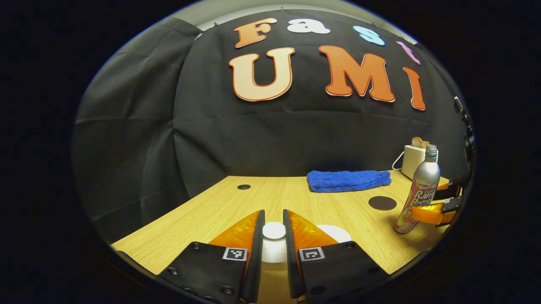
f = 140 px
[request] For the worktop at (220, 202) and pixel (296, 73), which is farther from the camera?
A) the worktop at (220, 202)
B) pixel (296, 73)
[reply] B
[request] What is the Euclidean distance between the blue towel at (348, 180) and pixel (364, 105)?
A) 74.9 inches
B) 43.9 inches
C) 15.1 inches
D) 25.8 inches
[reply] C
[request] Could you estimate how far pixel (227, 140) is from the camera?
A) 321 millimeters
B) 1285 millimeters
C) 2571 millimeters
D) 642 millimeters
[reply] D
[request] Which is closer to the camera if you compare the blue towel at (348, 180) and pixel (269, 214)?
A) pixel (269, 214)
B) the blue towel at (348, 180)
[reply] A
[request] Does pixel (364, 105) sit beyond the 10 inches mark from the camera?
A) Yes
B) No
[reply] A
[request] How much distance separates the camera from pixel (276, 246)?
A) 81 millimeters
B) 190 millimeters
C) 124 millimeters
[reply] A
